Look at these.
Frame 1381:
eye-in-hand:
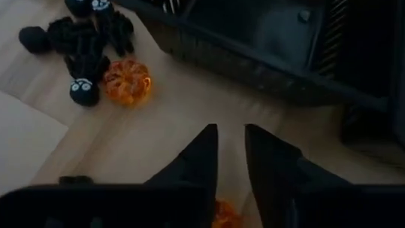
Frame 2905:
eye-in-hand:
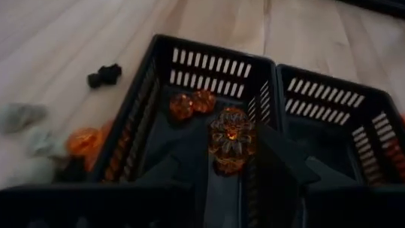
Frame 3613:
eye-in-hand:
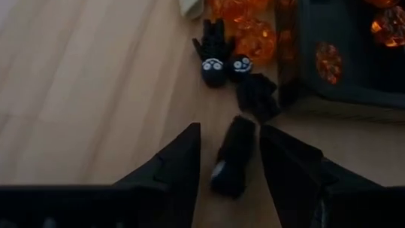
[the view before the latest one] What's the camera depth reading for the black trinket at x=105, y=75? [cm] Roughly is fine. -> 24 cm
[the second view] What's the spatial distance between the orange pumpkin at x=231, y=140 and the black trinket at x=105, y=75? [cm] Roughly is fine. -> 18 cm
